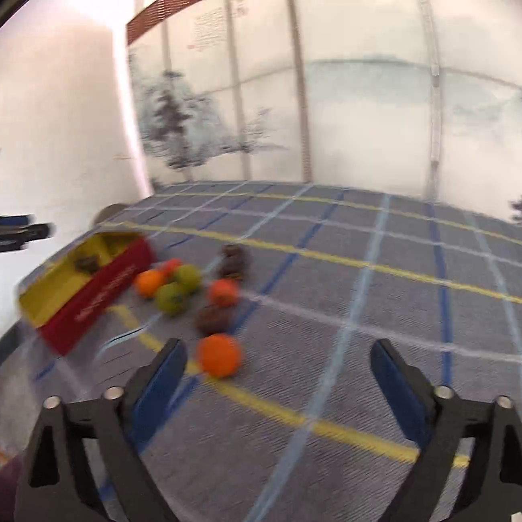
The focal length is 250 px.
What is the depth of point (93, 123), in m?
1.19
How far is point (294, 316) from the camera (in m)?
0.25
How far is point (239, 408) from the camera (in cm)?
17.2
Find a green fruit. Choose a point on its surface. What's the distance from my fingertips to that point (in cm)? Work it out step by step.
Where the fingertips would meet: at (280, 340), depth ≈ 12.9 cm
Green fruit: at (171, 301), depth ≈ 25.2 cm
Forward = object depth - fingertip depth = 25.2 - 12.9 = 12.3 cm
Right of the fingertips ≈ -11.8 cm
Down from the fingertips ≈ -0.5 cm
Distance = √(forward² + right² + down²) = √(12.3² + (-11.8)² + (-0.5)²) = 17.1 cm
